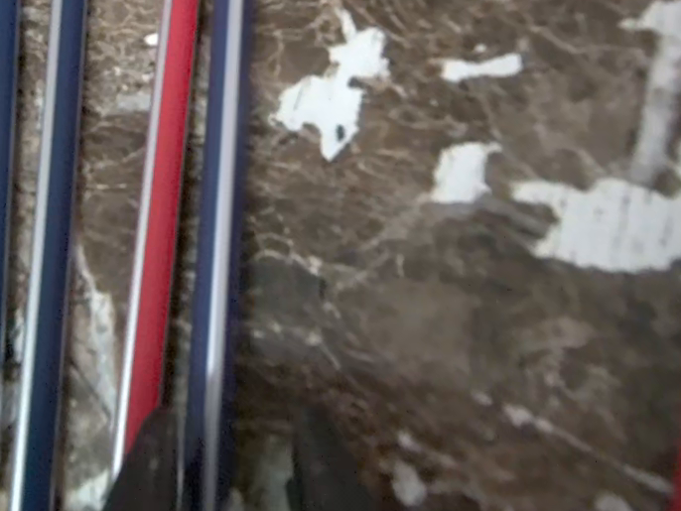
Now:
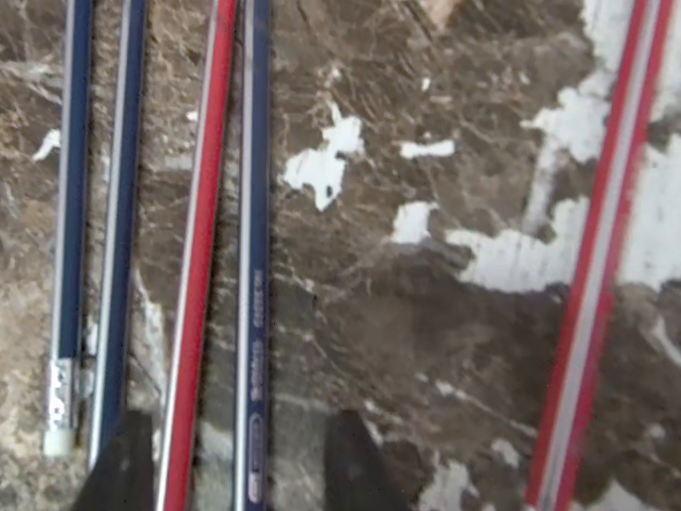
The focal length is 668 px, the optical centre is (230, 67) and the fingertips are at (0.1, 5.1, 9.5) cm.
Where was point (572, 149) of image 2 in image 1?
out of view
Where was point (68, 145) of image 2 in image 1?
out of view
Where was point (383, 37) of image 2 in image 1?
out of view
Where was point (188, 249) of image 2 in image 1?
[144, 217]
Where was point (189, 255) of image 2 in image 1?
[145, 225]
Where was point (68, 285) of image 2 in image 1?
out of view
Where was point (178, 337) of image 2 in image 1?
[130, 339]
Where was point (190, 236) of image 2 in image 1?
[146, 199]
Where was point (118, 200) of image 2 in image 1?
[52, 154]
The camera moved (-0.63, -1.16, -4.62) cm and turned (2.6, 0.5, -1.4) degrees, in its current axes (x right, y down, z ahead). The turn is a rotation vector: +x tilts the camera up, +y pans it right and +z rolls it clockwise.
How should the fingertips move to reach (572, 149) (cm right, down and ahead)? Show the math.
Same point in image 1: out of view, so can't triangulate
Estimated depth ~ 14.1 cm
Right of the camera = (x - centre x) * depth / focal length = (572 - 230) * 14.1 / 668 = 7.2 cm
Down from the camera = (y - centre y) * depth / focal length = (149 - 67) * 14.1 / 668 = 1.7 cm
From the fingertips = (right, down, depth) - fingertips = (7.2, 1.7, 14.1) - (0.1, 5.1, 9.5) = (7.1, -3.4, 4.6) cm
Is that point where the fingertips would close? no
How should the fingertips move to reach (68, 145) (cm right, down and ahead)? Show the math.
Same point in image 1: out of view, so can't triangulate
Estimated depth ~ 18.0 cm
Right of the camera ~ -4.3 cm
Down from the camera ~ 1.9 cm
From the fingertips = (right, down, depth) - fingertips = (-4.3, 1.9, 18.0) - (0.1, 5.1, 9.5) = (-4.4, -3.2, 8.5) cm
Is that point where the fingertips would close? no
